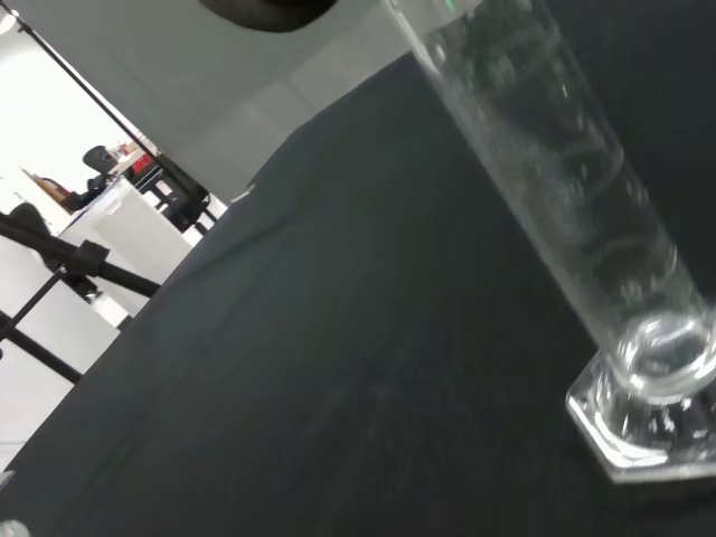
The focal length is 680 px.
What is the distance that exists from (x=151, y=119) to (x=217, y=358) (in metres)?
1.90

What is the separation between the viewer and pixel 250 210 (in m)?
0.77

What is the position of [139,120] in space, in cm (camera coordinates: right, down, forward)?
(-71.3, -48.2, 221.4)

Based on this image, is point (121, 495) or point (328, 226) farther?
point (328, 226)

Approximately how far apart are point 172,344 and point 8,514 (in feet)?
0.56

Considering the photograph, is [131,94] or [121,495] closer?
[121,495]

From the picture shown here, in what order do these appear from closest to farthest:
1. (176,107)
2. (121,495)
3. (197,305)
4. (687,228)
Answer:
(687,228), (121,495), (197,305), (176,107)

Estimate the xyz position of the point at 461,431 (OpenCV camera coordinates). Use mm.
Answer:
(35, 56, 237)

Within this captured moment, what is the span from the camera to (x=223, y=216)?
85.6cm

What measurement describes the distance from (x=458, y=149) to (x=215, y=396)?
222mm

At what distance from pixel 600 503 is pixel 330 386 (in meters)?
0.16

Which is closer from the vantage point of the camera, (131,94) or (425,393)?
(425,393)

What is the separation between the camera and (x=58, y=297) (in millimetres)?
2503

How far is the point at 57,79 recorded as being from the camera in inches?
288.28

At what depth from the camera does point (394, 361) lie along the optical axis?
0.990 ft

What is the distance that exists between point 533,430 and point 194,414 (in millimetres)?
257

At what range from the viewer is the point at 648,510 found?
168 millimetres

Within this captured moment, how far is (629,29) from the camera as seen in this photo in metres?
0.41

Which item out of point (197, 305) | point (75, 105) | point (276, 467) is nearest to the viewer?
point (276, 467)

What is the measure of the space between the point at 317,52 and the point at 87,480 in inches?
61.61

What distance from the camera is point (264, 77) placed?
194.7 cm

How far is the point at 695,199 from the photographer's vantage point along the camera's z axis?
0.25m

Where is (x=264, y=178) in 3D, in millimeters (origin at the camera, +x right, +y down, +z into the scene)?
(-121, -115, 857)
